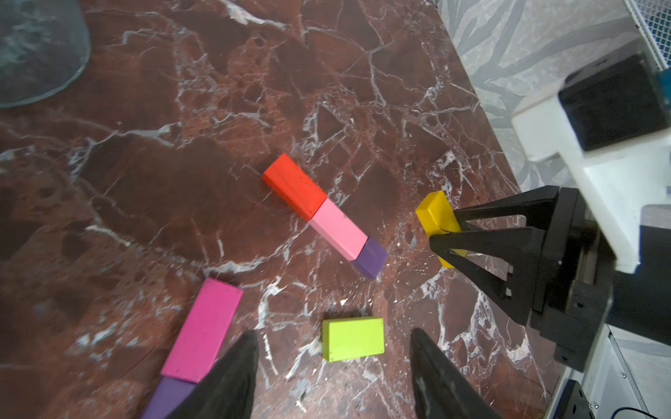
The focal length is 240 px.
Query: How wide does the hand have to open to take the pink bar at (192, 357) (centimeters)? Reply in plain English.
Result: The pink bar at (192, 357) has a width of 3 cm.
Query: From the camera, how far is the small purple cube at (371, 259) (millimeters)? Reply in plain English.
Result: From where the picture was taken, the small purple cube at (371, 259) is about 246 mm away.
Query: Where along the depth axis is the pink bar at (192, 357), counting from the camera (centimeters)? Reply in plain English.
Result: Seen from the camera, the pink bar at (192, 357) lies at a depth of 16 cm.
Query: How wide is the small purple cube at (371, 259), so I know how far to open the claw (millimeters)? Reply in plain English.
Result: The physical width of the small purple cube at (371, 259) comes out to 30 mm.
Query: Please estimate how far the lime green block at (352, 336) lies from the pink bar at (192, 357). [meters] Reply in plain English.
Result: The distance of the lime green block at (352, 336) from the pink bar at (192, 357) is about 0.13 m.
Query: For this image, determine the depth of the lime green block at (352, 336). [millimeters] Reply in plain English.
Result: The lime green block at (352, 336) is at a depth of 217 mm.
